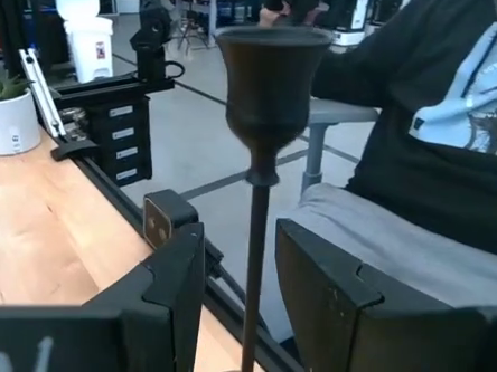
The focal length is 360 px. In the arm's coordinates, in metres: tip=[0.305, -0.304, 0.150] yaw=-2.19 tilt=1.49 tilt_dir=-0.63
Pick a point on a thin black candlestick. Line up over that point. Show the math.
Thin black candlestick: pixel (262, 191)
Going straight down, the gripper lands at: (242, 237)
Error right in the image ≈ 0.006 m
Error up in the image ≈ 0.005 m
Image right, in the arm's axes = (cos(yaw), sin(yaw)) = (cos(-2.19), sin(-2.19)) = (-0.580, -0.814)
Image up, in the arm's axes = (-sin(yaw), cos(yaw)) = (0.814, -0.580)
Move = error right × image right + error up × image up = 0.006 × (-0.580, -0.814) + 0.005 × (0.814, -0.580) = (0.001, -0.008) m
Goal = tip + move = (0.305, -0.304) + (0.001, -0.008) = (0.306, -0.312) m
Distance to move = √(0.001² + (-0.008)²) = 0.008 m
Already lined up (within 0.02 m)? 0.008 < 0.02, so yes
